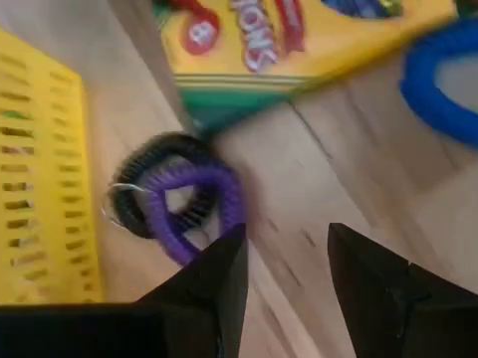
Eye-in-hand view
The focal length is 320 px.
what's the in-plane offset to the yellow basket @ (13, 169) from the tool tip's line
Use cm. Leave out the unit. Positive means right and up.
(-10.6, 1.6)
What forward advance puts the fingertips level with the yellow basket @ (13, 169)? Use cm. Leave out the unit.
2.0
